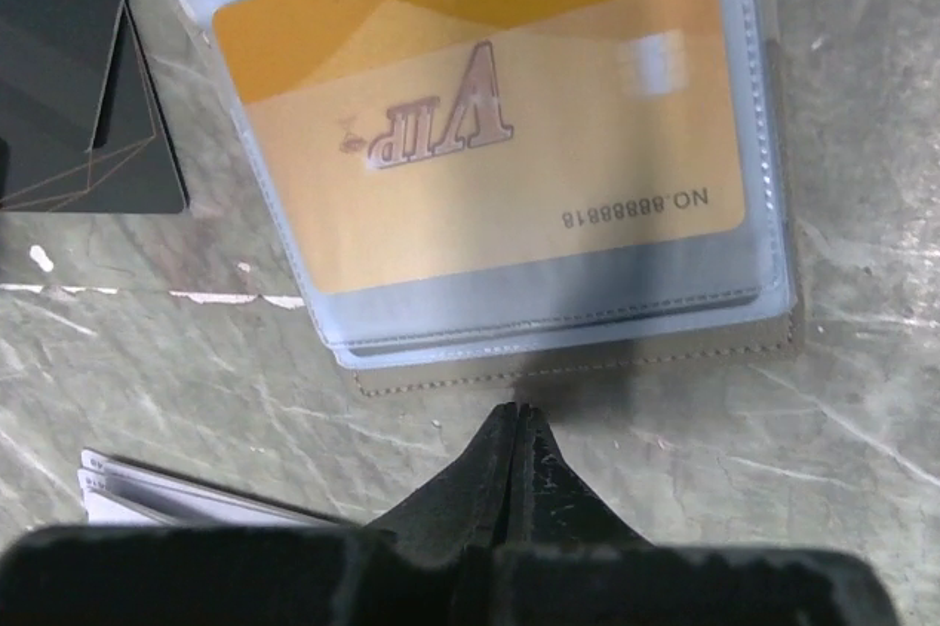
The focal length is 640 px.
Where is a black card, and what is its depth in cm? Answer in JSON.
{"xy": [15, 36], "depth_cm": 12.9}
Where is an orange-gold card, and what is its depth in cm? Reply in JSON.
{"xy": [491, 120], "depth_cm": 10.7}
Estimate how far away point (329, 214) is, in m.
0.123
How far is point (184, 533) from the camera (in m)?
0.034
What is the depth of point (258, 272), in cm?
15.1
